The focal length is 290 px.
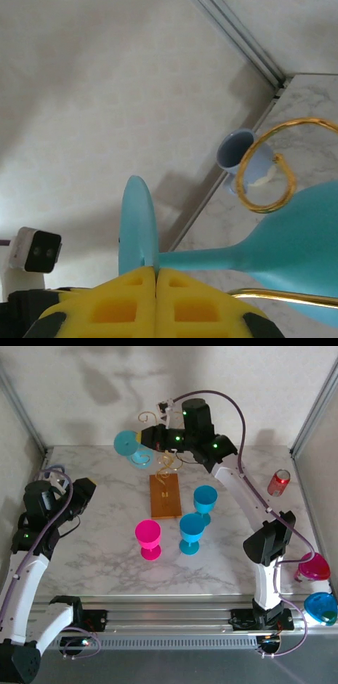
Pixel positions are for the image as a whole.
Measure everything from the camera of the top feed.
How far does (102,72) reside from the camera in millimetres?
560

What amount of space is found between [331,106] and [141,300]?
1.968ft

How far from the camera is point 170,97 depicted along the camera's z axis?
0.642m

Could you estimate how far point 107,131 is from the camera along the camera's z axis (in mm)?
601

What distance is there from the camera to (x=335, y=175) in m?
0.484

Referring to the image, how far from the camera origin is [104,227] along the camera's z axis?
66.5 centimetres

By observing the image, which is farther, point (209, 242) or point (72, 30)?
point (209, 242)

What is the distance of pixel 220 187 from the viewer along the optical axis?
67.3 centimetres

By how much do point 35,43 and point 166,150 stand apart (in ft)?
1.134

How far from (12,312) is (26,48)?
434mm

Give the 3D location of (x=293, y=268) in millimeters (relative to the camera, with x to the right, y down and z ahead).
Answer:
(55, 45, 130)

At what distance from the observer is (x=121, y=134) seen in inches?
24.25

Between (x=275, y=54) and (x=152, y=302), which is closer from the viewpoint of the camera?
(x=152, y=302)

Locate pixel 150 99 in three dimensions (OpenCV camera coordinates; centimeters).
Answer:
(-4.0, -15.1, 62.3)

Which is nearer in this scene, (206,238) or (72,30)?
(72,30)

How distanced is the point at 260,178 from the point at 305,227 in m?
0.437

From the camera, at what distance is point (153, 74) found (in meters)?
0.609

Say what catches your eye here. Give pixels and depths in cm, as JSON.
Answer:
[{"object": "bowl", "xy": [328, 251], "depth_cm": 12.7}]
